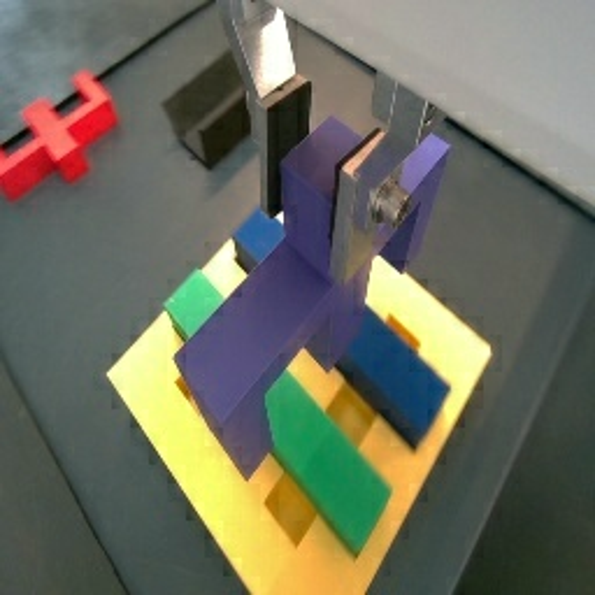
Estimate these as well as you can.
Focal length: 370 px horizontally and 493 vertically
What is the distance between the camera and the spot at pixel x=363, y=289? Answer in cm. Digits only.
19

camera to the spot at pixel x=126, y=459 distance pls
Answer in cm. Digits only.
33

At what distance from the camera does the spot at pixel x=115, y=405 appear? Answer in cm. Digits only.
35

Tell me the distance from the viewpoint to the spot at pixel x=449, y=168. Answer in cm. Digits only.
46

